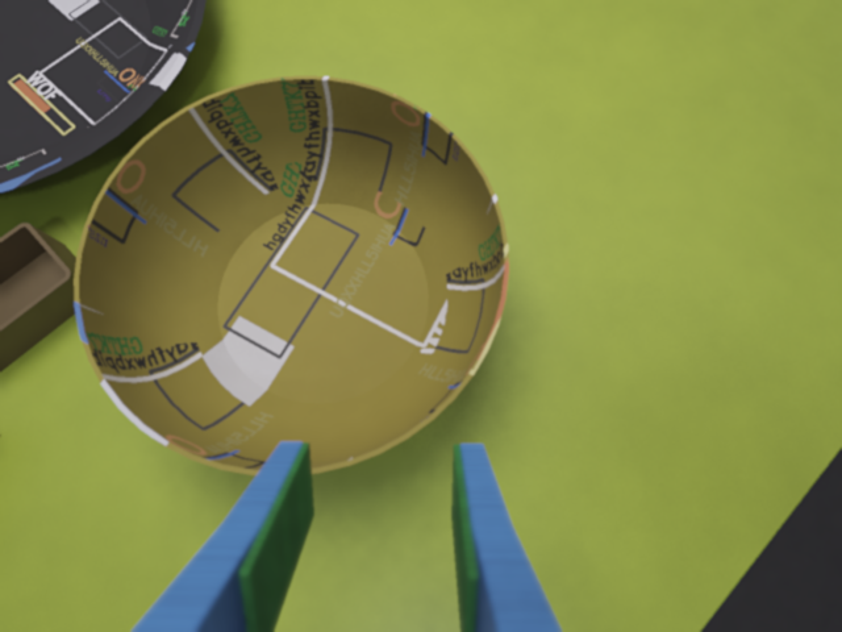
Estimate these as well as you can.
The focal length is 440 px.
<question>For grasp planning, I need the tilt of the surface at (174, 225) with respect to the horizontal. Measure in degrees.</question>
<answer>61</answer>
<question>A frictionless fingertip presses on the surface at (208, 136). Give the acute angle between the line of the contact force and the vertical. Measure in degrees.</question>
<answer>82</answer>
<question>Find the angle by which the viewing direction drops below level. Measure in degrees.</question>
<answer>74</answer>
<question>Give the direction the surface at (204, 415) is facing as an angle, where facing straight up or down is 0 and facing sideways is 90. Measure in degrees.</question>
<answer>63</answer>
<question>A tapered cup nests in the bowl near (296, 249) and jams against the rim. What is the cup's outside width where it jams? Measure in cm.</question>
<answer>16.8</answer>
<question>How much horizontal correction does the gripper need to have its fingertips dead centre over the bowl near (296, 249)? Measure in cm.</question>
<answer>9.2</answer>
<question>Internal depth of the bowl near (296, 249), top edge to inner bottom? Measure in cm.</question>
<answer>6.1</answer>
